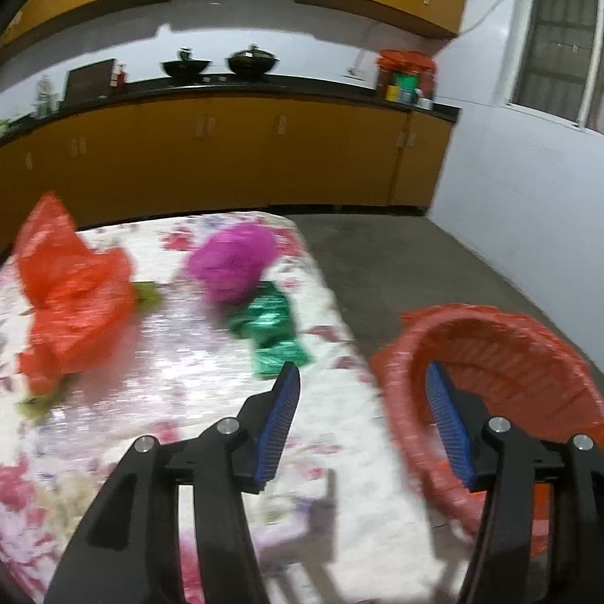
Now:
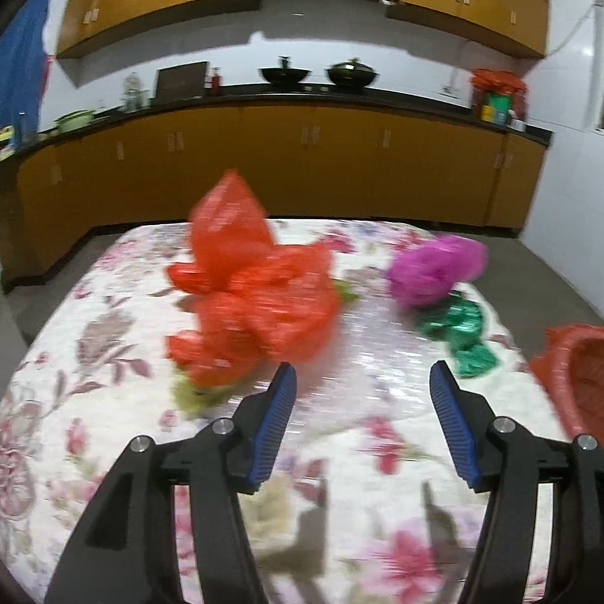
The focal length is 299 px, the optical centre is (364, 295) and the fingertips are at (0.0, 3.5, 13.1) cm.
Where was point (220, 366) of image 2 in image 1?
[41, 378]
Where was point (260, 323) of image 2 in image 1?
[51, 337]
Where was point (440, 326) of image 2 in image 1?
[240, 322]
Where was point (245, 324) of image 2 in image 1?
[43, 339]
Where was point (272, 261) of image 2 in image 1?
[77, 274]
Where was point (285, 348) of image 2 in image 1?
[66, 359]
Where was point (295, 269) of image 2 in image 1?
[95, 279]
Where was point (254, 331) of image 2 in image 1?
[48, 344]
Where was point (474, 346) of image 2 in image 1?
[278, 342]
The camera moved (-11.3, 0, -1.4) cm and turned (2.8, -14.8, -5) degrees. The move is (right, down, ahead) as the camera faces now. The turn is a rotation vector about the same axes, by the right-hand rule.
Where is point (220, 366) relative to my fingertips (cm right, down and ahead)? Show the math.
Same point in image 1: (41, 378)
Lens distortion: too large to triangulate
Depth: about 17.8 cm
Right of the camera: about -9.5 cm
Down from the camera: about 4.7 cm
From the fingertips = (right, down, depth) - fingertips = (-9.5, 4.7, 17.8) - (0.0, 3.5, 13.1) = (-9.5, 1.2, 4.7) cm
If I closed now, would that point be between the fingertips? no
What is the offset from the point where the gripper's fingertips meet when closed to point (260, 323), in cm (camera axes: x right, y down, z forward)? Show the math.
Same point in image 1: (51, 337)
Lens distortion: too large to triangulate
Depth: about 17.8 cm
Right of the camera: about -6.5 cm
Down from the camera: about 1.8 cm
From the fingertips = (right, down, depth) - fingertips = (-6.5, 1.8, 17.8) - (0.0, 3.5, 13.1) = (-6.5, -1.7, 4.7) cm
If I closed now, would that point be between the fingertips? no
